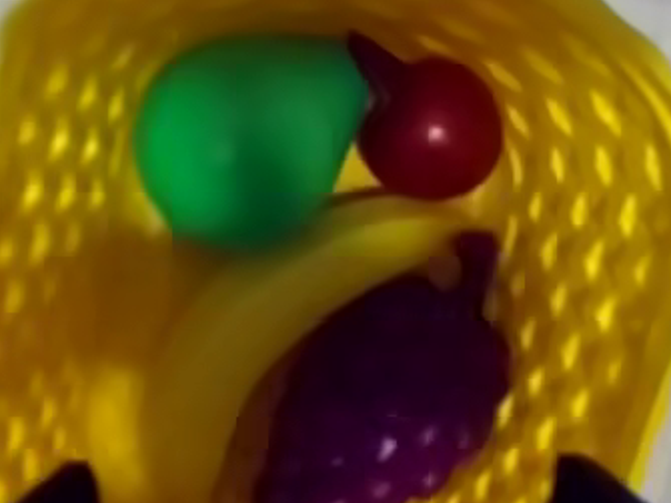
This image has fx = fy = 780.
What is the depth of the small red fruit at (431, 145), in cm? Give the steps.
True size ≈ 4.4 cm
Opposite edges: (422, 60), (437, 199)
Size in pixels = sqrt((437 - 422)^2 + (199 - 60)^2) = 140 px
Distance = focal length * true size / size in pixels = 780 * 4.4 / 140 = 24.5 cm
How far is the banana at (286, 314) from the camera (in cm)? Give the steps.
True size ≈ 11.9 cm
Opposite edges: (153, 481), (381, 197)
Size in pixels = sqrt((381 - 153)^2 + (481 - 197)^2) = 364 px
Distance = focal length * true size / size in pixels = 780 * 11.9 / 364 = 25.5 cm
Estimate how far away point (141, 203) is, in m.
0.244
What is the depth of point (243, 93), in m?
0.200
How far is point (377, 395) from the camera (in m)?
0.235
